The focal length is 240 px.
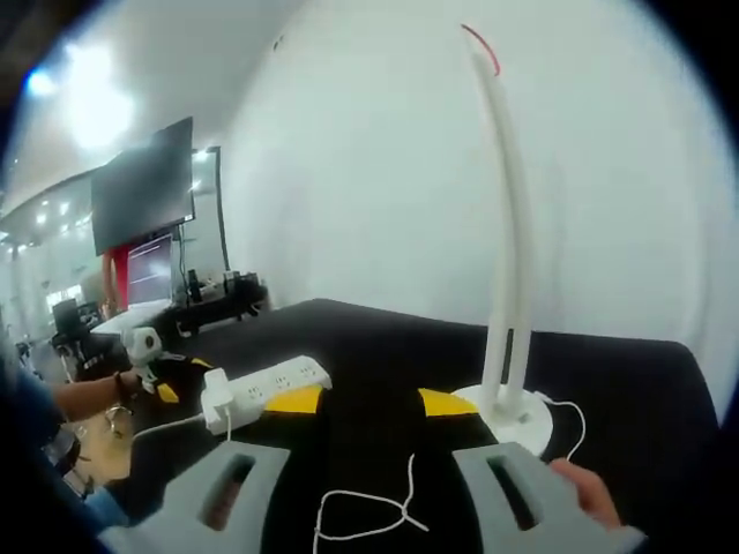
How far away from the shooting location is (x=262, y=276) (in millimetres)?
1511

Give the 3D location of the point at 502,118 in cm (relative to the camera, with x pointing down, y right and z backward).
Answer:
(-14.0, 11.4, -15.4)

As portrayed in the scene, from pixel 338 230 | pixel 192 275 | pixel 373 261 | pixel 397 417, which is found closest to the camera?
pixel 397 417

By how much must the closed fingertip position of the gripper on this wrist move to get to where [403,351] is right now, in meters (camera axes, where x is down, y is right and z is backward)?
(0.080, 0.049, -0.316)

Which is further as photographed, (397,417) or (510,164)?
(397,417)

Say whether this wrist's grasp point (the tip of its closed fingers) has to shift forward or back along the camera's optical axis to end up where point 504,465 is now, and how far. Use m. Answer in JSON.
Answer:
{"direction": "back", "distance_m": 0.084}

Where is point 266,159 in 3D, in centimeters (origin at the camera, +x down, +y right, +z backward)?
(-68.2, -59.7, -117.8)

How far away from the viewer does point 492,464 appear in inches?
1.88

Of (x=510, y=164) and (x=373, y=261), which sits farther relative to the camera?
(x=373, y=261)

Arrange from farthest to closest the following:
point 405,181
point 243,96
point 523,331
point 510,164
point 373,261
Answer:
point 243,96 → point 373,261 → point 405,181 → point 523,331 → point 510,164

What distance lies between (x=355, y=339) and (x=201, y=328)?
1231mm

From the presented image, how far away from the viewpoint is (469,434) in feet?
0.206

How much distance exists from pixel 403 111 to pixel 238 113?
1.879 meters

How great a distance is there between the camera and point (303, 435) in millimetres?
65

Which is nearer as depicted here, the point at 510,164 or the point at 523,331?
the point at 510,164

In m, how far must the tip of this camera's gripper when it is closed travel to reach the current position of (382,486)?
0.141

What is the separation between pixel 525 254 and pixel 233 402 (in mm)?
331

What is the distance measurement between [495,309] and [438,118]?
18.92 inches

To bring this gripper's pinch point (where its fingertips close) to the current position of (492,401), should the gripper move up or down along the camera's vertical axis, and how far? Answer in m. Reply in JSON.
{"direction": "down", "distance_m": 0.063}

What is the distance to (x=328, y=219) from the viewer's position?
840 millimetres

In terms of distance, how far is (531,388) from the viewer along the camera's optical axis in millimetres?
252

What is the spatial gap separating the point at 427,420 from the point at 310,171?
0.958m

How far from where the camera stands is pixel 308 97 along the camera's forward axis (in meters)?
0.782

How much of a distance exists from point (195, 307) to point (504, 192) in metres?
1.559

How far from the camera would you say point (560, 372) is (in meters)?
0.259

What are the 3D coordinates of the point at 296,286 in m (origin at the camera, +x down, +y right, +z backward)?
(0.035, -0.365, -1.151)

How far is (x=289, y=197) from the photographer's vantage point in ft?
3.387
